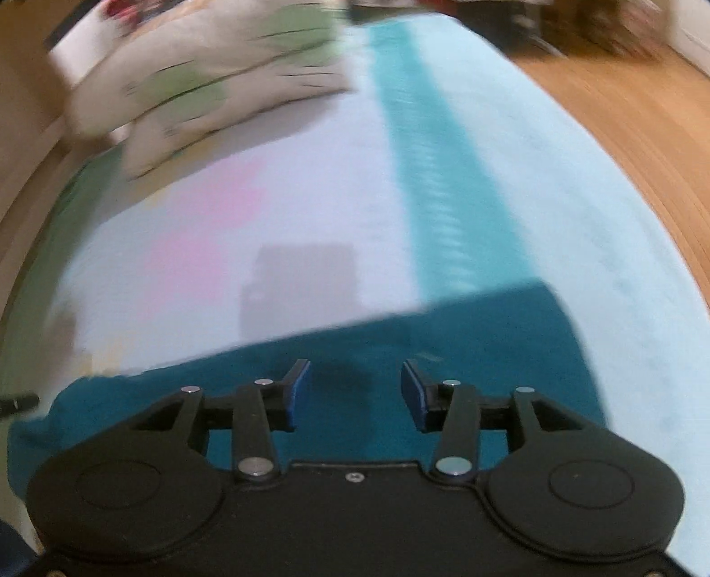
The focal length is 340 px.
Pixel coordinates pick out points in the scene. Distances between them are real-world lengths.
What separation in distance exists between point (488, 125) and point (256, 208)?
332 millimetres

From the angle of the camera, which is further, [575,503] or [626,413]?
[626,413]

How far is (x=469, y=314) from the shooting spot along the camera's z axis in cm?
26.9

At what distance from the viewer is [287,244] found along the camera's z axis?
1.226 ft

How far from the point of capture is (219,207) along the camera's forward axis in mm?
457

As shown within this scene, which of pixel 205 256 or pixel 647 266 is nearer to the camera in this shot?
pixel 647 266

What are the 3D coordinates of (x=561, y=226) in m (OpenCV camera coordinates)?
(0.205, -0.063, 0.286)

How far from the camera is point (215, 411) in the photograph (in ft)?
0.276

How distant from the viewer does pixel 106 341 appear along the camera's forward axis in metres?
0.404

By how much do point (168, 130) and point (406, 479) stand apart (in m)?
0.690

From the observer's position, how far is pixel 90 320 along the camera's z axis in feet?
1.469

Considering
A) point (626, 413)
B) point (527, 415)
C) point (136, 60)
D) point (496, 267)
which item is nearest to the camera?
point (527, 415)

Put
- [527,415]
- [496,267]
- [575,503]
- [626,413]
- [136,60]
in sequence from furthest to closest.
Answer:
[136,60] → [496,267] → [626,413] → [527,415] → [575,503]

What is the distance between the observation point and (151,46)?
0.399 m

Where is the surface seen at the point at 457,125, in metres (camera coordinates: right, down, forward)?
(0.137, -0.222, 0.403)

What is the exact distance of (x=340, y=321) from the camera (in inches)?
11.90

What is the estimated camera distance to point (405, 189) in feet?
1.202

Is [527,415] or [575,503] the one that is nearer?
[575,503]

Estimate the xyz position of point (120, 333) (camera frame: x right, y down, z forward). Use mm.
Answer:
(-342, 63, 400)

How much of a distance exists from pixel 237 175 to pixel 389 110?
0.835ft

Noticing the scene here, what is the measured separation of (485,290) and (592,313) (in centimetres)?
10.1

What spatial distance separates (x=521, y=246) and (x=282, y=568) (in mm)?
314

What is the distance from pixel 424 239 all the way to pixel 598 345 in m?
0.192
